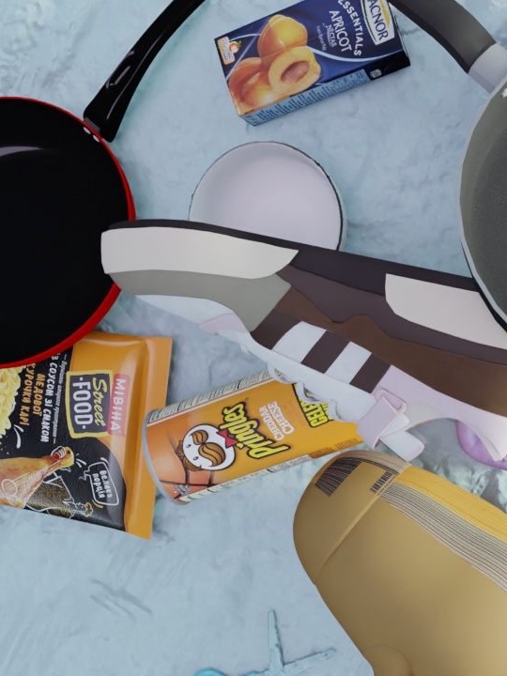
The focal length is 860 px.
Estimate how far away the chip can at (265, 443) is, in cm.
62.1
